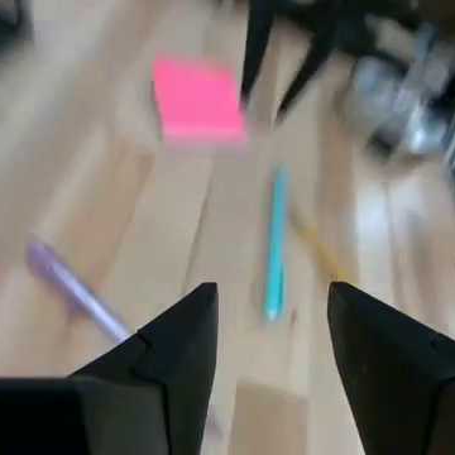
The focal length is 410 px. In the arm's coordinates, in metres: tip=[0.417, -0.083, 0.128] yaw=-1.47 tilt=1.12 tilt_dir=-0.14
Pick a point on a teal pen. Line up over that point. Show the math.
Teal pen: at (274, 283)
Going straight down, the gripper lands at: (144, 428)
Gap right in the picture ~ 0.073 m
Gap up in the picture ~ 0.100 m
Picture right, in the arm's axes = (cos(yaw), sin(yaw)) = (cos(-1.47), sin(-1.47)) = (0.101, -0.995)
Picture up, in the arm's axes = (-sin(yaw), cos(yaw)) = (0.995, 0.101)
Move = gap right * picture right + gap up * picture up = 0.073 * (0.101, -0.995) + 0.100 * (0.995, 0.101) = (0.107, -0.063) m
Goal = tip + move = (0.417, -0.083) + (0.107, -0.063) = (0.524, -0.146) m
Distance to move = sqrt(0.107**2 + (-0.063)**2) = 0.124 m
Lined up before the move (within 0.02 m)? 0.124 >= 0.02, so no
